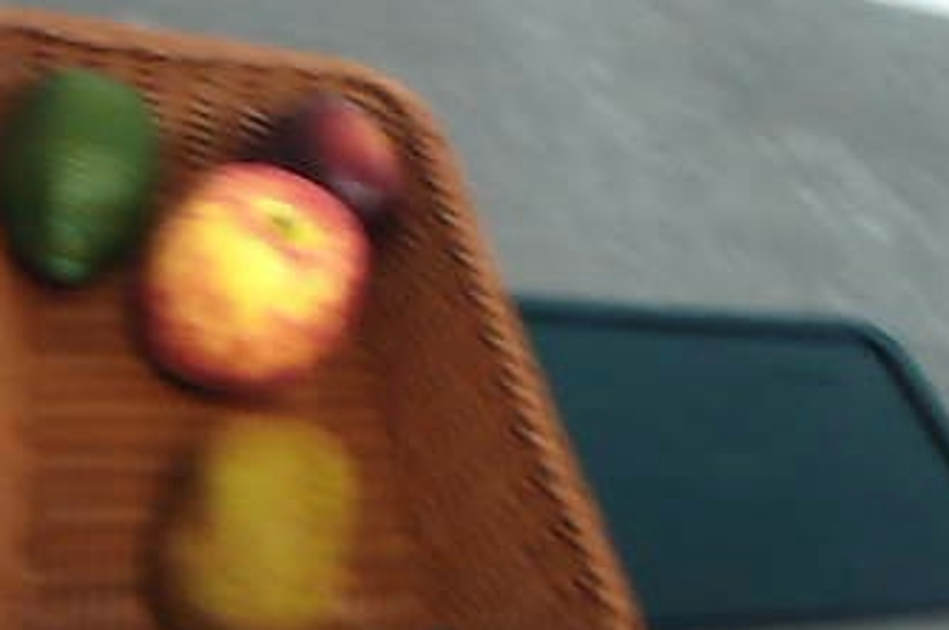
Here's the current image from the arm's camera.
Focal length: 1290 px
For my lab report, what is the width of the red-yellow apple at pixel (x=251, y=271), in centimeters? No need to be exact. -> 7 centimetres
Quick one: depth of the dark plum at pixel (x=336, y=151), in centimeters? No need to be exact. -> 46 centimetres
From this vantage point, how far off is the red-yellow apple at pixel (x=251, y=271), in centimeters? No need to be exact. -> 40 centimetres
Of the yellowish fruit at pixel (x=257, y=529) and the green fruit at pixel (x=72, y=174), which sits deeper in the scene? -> the green fruit
